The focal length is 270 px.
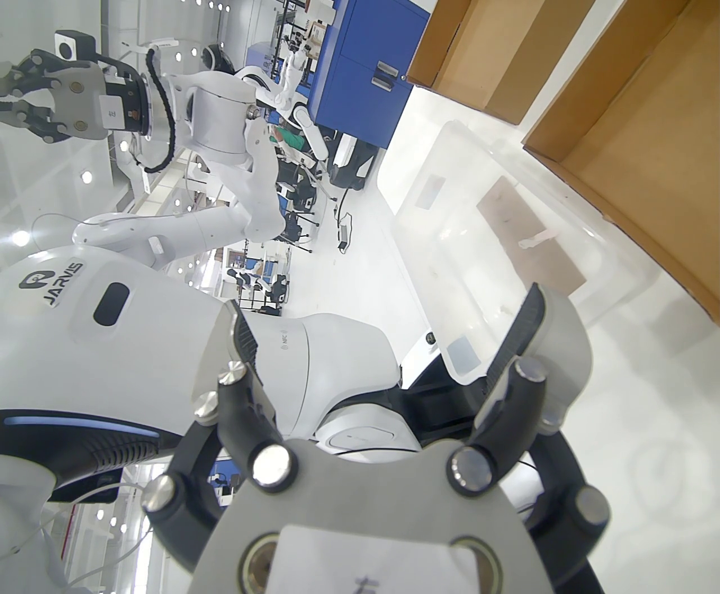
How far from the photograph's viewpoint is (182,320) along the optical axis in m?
0.36

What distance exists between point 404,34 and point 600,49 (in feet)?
4.51

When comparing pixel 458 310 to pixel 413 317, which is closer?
pixel 458 310

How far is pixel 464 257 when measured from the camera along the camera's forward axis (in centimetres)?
43.7

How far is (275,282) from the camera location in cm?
400.8

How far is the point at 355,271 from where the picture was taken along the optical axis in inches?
96.44

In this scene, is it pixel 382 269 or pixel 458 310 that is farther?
pixel 382 269

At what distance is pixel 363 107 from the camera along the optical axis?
1343 mm

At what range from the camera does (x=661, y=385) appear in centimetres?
21.6

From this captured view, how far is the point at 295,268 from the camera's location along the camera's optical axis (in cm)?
427.2

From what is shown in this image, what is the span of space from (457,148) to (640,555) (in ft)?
1.61

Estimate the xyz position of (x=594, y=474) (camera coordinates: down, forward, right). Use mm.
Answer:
(184, 248, 216)

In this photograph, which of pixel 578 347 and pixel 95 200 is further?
pixel 95 200

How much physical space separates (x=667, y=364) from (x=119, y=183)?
5.97 m

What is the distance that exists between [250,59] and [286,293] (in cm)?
491.7

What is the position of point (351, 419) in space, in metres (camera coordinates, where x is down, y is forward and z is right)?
(0.231, 0.459, -0.031)

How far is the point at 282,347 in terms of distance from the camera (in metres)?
0.45

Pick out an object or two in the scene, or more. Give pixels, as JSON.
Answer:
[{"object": "clear plastic bin", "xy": [443, 139]}]
